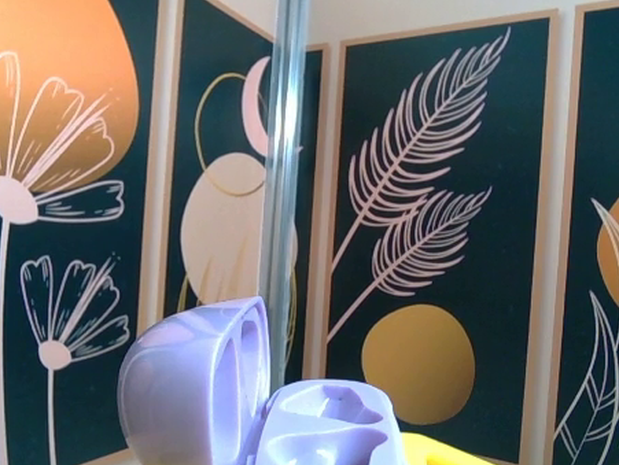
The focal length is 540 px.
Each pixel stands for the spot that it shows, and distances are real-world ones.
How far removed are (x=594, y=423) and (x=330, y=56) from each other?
67.3 cm

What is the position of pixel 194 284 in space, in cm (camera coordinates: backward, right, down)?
(-77.9, -16.5, 7.5)

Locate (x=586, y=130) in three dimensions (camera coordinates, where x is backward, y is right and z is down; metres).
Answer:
(-0.706, 0.361, -0.132)

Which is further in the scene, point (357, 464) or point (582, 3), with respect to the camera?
point (582, 3)

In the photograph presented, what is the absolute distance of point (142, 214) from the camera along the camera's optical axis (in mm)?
693

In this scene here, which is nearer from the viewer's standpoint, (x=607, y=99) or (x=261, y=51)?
(x=607, y=99)

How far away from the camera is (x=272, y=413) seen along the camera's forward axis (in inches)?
3.45

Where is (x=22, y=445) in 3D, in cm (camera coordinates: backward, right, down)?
(-55.8, -30.1, 22.3)

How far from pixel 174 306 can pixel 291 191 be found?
0.288m

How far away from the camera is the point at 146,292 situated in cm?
70.0

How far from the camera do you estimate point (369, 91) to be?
87.0 centimetres

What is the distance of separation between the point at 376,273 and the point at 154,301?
0.336 metres

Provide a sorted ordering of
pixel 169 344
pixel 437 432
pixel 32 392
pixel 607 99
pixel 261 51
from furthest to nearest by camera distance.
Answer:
pixel 261 51, pixel 437 432, pixel 607 99, pixel 32 392, pixel 169 344

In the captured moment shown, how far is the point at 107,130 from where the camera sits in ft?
2.117

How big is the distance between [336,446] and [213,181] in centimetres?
75.0

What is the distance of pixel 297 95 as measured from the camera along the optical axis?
919 mm

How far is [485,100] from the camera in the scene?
77.6 cm

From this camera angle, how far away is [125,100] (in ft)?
2.185

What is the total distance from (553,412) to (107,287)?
0.594m

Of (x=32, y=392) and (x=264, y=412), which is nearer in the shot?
(x=264, y=412)

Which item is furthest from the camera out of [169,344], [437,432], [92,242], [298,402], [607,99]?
[437,432]

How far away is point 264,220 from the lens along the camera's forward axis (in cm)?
92.0

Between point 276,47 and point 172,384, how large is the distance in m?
0.919
